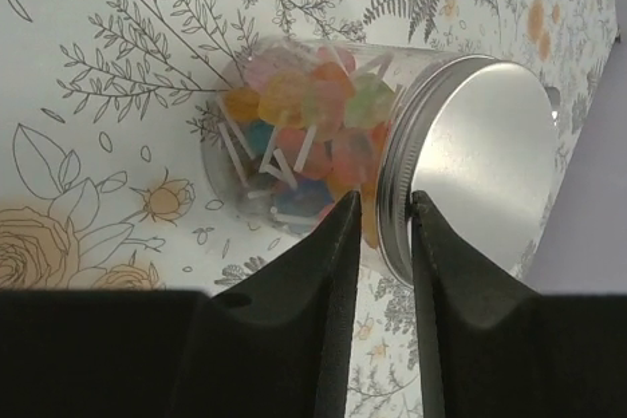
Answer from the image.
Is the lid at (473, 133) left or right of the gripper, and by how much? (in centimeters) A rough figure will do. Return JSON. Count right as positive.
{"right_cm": 3}
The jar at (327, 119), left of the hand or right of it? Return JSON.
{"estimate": "left"}
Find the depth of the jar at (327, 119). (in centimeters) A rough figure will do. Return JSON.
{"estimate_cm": 18}
